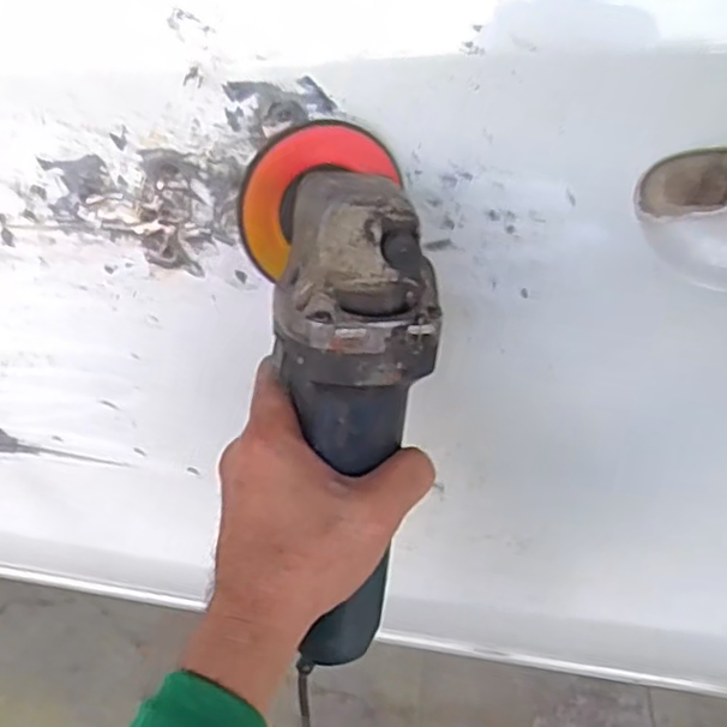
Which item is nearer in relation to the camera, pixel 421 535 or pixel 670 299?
pixel 670 299

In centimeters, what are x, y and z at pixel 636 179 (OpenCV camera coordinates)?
(14.3, -9.7, 38.6)

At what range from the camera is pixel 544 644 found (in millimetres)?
717

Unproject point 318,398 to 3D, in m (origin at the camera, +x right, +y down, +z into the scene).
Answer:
(-0.021, 0.017, 0.344)

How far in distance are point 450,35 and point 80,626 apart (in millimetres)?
937

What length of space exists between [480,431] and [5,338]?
34.0 centimetres

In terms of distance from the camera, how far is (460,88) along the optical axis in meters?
0.373

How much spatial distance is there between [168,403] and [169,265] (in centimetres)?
12.3

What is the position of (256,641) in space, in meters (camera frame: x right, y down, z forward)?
(-0.046, 0.120, 0.317)

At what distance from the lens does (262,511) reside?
13.42 inches

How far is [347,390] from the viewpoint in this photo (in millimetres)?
338

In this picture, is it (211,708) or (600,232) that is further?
(600,232)

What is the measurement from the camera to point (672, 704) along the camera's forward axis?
98.9cm

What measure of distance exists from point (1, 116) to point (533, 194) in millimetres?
304

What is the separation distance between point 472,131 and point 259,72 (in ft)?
0.377

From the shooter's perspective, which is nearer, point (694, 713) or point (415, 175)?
point (415, 175)

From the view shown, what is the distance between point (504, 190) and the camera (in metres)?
0.400

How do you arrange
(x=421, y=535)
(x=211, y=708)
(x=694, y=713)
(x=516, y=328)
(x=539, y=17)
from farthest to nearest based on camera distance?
(x=694, y=713) → (x=421, y=535) → (x=516, y=328) → (x=539, y=17) → (x=211, y=708)

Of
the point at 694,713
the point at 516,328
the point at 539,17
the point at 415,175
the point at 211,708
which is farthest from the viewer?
the point at 694,713

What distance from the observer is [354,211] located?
1.071 feet

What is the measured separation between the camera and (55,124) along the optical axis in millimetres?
420

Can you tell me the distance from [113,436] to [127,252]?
182 millimetres

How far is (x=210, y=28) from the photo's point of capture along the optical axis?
1.234 ft
